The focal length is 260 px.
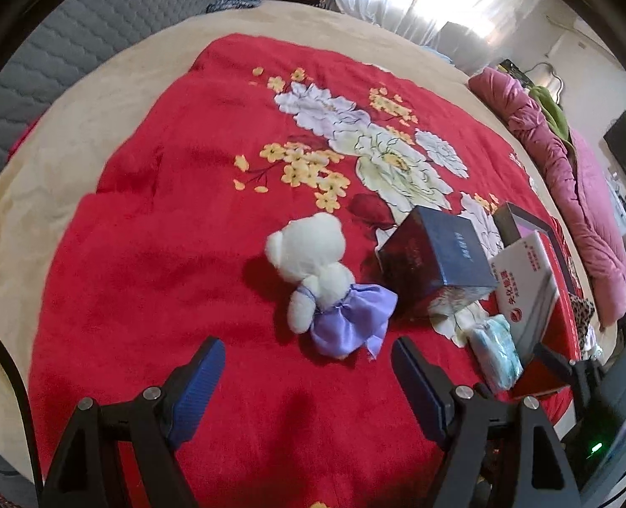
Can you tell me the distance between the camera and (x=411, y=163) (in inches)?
12.56

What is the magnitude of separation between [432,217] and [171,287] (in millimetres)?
205

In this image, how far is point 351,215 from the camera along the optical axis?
238 millimetres

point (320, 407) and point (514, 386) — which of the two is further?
point (514, 386)

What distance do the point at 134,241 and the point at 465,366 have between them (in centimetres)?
30.6

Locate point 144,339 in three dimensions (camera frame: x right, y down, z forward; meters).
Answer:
(-0.109, 0.053, 0.135)

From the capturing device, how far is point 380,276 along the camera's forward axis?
222mm

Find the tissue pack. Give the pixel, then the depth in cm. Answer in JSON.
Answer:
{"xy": [497, 355], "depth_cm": 18.4}

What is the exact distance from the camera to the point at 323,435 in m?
0.14

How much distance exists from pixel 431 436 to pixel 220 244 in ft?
0.56

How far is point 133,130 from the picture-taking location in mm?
215

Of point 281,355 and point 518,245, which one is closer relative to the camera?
point 281,355

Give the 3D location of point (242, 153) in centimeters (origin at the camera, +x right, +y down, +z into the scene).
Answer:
(-6.8, -10.0, 23.3)

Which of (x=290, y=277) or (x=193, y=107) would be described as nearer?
(x=290, y=277)

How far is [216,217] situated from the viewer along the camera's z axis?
18.8 cm

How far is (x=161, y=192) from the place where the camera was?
0.19 m

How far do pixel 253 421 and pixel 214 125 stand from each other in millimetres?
275

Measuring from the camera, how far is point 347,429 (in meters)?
0.15

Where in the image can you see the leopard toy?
[583,313]
